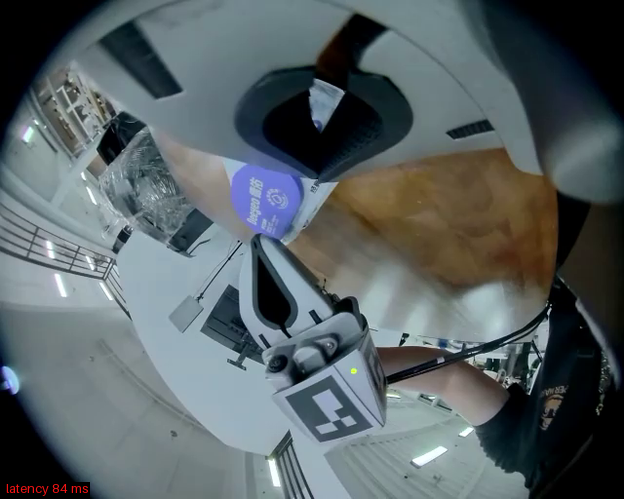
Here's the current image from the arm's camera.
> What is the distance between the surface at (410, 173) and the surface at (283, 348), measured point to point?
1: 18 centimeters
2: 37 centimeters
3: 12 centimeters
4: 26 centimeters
1
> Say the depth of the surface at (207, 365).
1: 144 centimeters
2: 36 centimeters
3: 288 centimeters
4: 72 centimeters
1
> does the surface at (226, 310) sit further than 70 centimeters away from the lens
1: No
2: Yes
2
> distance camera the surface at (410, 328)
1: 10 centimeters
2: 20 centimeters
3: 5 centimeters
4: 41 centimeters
4
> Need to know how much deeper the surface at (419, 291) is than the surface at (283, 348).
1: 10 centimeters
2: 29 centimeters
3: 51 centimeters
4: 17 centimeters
1
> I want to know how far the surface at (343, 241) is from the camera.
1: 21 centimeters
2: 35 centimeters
1
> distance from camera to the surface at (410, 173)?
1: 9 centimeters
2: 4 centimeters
1
